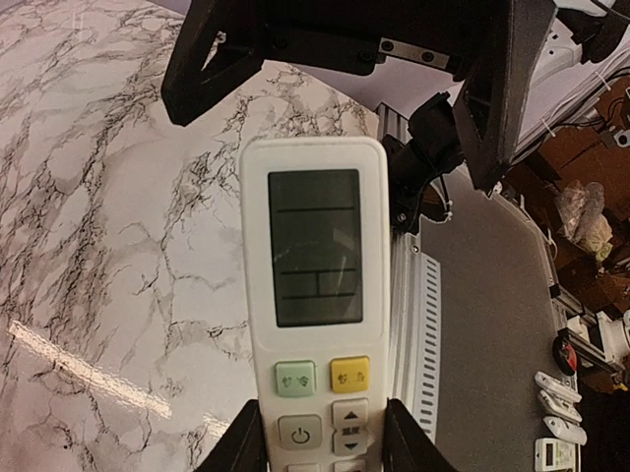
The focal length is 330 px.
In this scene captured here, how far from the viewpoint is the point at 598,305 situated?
2155mm

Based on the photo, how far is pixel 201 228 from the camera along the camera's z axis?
0.30m

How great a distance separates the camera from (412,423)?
7.3 centimetres

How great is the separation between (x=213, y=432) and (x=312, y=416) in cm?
19.4

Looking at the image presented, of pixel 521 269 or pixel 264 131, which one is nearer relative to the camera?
pixel 264 131

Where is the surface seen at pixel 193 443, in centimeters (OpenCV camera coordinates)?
(-9.7, 15.3, 20.8)

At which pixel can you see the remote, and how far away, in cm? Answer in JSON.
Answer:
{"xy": [315, 295], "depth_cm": 7.6}

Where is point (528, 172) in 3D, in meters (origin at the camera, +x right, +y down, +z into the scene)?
(1.333, -0.453, 1.827)

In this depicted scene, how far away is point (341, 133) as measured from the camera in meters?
0.50

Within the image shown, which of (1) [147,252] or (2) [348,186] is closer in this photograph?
(2) [348,186]

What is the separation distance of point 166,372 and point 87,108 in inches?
11.99

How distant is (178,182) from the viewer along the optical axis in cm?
31.6

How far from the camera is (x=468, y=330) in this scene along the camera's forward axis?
0.41 m

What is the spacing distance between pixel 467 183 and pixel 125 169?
61.0cm

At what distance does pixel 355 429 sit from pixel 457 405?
34.1cm

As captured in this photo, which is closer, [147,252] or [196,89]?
[196,89]

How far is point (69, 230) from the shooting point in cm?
23.5

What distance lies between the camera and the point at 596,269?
2.16m
